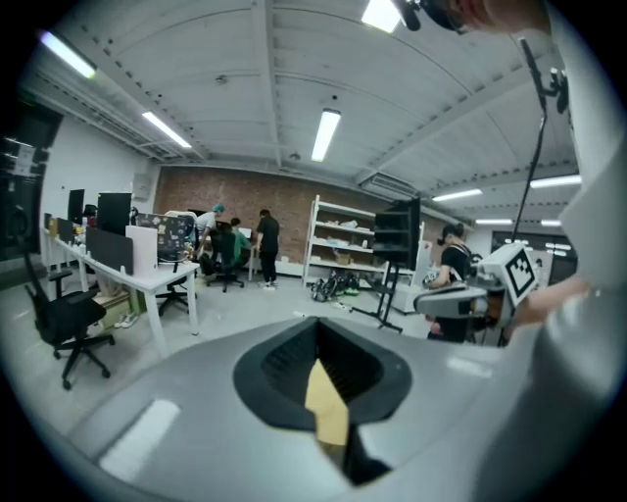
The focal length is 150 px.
Q1. Could you estimate how much farther the spot at pixel x=193, y=233 is from the camera than the spot at pixel x=327, y=114?
A1. Roughly 0.35 m.

Q2. Camera-to-spot at pixel x=205, y=207 range?
A2. Roughly 3.20 m.

Q3. I'd like the distance from the camera to the spot at pixel x=275, y=203.
A3. The spot at pixel x=275, y=203 sits about 3.55 m away.

